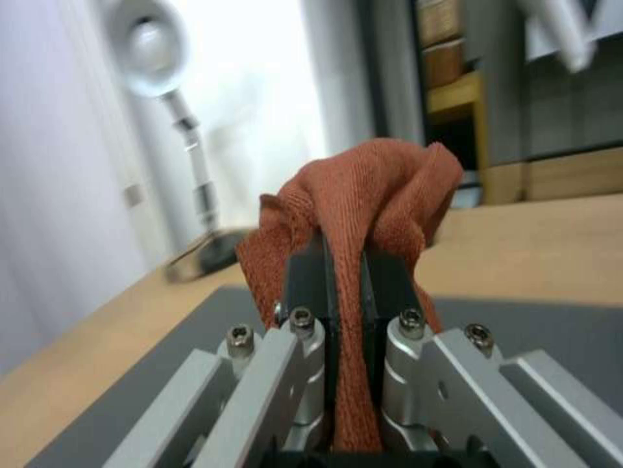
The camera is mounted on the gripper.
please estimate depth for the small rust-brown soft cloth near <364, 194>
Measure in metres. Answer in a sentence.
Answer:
Looking through the camera, the small rust-brown soft cloth near <364, 194> is about 0.130 m away.
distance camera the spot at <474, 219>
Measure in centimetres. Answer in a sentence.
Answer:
The spot at <474, 219> appears at a camera distance of 54.6 cm.
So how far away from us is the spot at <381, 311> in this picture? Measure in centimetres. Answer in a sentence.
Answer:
The spot at <381, 311> is at a depth of 9.3 cm.
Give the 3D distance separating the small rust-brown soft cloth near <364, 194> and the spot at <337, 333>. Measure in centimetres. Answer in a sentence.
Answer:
distance from the small rust-brown soft cloth near <364, 194> to the spot at <337, 333> is roughly 5.2 cm
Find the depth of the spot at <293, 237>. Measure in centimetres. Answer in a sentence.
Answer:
The depth of the spot at <293, 237> is 14.4 cm.
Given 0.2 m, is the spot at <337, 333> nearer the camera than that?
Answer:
yep
